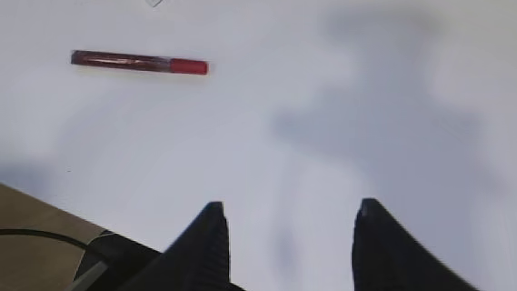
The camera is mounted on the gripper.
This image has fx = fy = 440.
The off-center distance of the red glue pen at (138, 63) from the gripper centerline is 13.3 cm left.
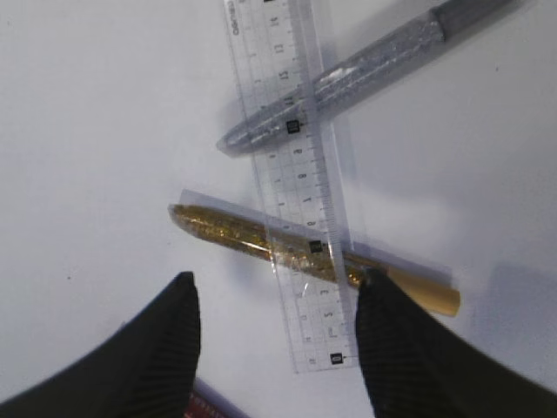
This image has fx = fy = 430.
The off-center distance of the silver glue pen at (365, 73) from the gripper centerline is 3.7 cm right.
